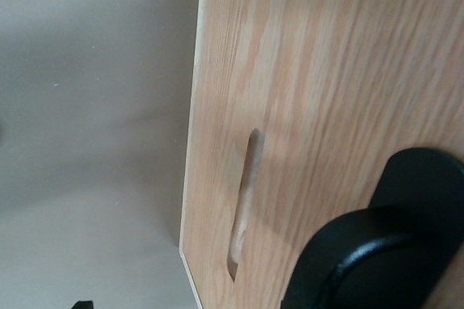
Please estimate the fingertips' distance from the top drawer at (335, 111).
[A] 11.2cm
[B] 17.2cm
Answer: [A]
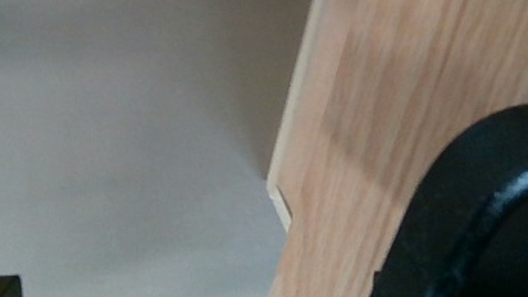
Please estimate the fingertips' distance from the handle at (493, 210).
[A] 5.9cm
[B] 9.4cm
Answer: [B]
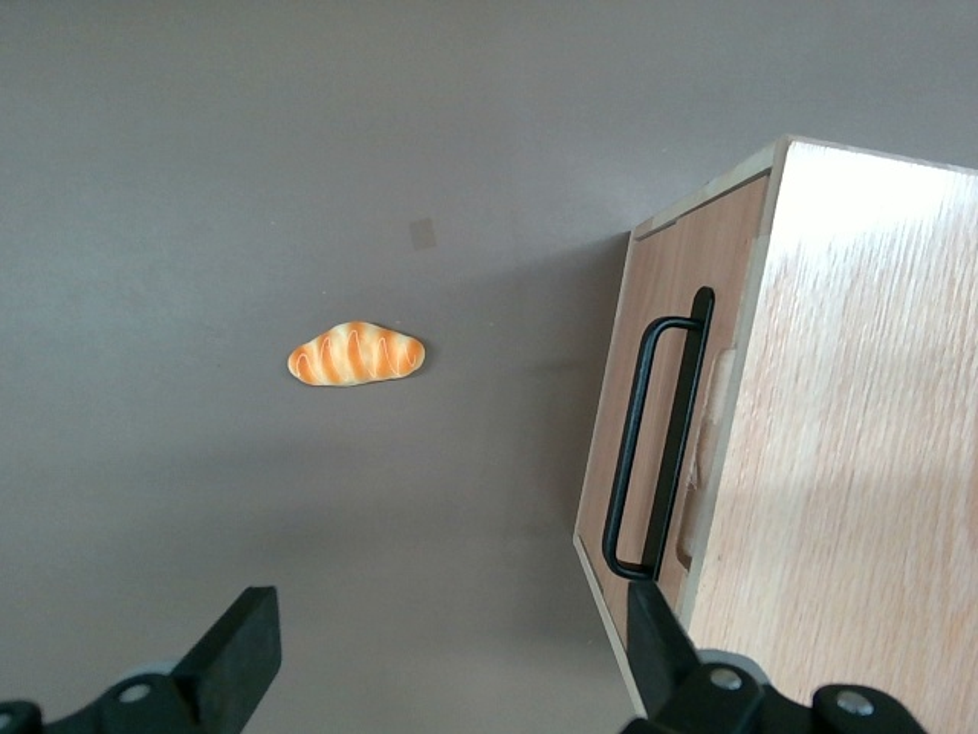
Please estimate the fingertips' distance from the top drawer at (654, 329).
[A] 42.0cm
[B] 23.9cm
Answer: [B]
